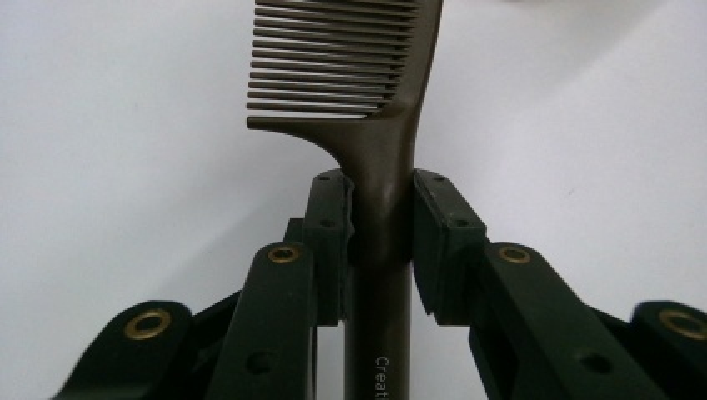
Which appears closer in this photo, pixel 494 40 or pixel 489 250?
pixel 489 250

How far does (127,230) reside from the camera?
0.501 ft

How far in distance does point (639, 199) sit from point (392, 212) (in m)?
0.145

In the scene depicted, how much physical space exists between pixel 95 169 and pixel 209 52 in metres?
0.077

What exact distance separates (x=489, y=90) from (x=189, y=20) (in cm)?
16.0

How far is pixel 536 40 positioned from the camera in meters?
0.195

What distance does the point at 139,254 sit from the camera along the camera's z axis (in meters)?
0.150

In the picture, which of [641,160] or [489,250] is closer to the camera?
[489,250]

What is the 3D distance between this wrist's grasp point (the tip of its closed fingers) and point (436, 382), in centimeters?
7.9

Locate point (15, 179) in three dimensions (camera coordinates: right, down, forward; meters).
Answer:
(-0.148, -0.009, 0.157)

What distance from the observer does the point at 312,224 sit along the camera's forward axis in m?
0.077

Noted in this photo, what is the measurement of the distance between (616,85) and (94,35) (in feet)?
0.890

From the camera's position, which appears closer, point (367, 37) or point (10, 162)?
point (367, 37)

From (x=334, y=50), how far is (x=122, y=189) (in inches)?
4.83

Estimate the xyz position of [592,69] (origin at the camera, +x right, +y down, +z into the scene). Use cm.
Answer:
(12.8, -7.0, 19.2)

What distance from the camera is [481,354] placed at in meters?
0.072

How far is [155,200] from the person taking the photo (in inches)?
6.20

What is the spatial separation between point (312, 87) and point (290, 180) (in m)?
0.078

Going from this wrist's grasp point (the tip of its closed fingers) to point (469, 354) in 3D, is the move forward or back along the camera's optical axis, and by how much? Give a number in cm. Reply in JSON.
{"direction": "forward", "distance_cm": 3.3}

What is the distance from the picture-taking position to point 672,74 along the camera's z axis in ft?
0.634

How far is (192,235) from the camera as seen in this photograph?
0.154m

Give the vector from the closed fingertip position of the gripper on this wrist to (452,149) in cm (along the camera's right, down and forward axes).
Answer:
(3.7, -2.6, 6.1)

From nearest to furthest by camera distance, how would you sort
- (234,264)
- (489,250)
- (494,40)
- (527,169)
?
(489,250) < (234,264) < (527,169) < (494,40)

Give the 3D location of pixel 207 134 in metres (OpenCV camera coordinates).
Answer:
(-0.068, -0.031, 0.169)

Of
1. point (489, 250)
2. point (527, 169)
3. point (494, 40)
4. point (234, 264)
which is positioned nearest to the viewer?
point (489, 250)

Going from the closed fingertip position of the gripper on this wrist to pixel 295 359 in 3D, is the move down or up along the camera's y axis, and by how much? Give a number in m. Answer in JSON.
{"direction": "down", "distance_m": 0.020}

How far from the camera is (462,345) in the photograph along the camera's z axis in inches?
5.74
